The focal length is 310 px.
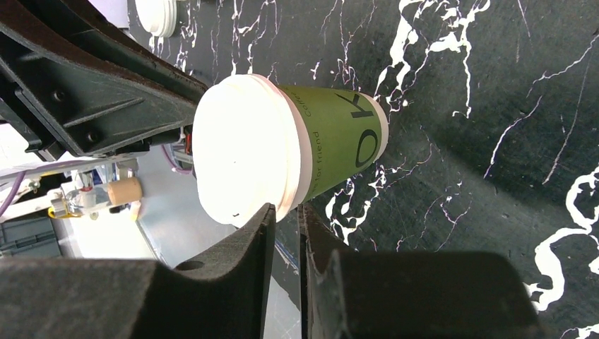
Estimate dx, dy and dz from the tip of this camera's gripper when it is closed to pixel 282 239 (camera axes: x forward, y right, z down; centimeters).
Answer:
(22.4, -1.3, 6.3)

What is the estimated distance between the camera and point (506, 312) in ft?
0.099

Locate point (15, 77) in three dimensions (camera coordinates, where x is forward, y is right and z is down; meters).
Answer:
(0.159, -0.149, -0.050)

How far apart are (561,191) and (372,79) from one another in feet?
0.449

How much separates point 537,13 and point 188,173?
0.506 metres

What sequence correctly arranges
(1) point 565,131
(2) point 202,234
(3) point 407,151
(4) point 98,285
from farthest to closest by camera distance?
1. (2) point 202,234
2. (3) point 407,151
3. (1) point 565,131
4. (4) point 98,285

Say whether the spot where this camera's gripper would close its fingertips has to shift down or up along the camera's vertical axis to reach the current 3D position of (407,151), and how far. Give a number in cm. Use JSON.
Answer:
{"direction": "up", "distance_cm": 3.3}

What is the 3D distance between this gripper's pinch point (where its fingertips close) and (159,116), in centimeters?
10.7

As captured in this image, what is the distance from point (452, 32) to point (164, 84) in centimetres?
18.5

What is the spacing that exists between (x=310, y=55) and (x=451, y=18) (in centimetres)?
12.2

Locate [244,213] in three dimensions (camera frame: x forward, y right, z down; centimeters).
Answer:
(16.6, -3.0, 2.2)

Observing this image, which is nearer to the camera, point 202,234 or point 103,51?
point 103,51

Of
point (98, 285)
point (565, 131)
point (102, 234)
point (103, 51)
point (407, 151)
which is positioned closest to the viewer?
point (98, 285)

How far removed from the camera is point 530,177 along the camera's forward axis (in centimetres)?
17.3

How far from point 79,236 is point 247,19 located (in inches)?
78.41

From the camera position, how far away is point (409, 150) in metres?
0.224

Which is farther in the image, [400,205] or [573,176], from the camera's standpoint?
[400,205]

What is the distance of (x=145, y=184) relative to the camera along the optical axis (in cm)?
77.1

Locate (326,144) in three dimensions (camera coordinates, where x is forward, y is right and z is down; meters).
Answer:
(0.171, 0.015, -0.016)

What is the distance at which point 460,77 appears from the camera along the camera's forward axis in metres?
0.188

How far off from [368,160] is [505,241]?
100 mm

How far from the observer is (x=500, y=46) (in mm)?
169

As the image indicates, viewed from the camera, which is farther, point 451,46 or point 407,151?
point 407,151

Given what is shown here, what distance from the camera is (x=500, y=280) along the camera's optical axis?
0.032 meters

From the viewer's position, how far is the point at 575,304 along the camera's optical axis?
171 millimetres

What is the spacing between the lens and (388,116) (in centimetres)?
22.9

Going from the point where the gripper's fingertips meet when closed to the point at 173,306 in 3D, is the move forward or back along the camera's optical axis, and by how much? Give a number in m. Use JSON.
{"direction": "back", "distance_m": 0.110}
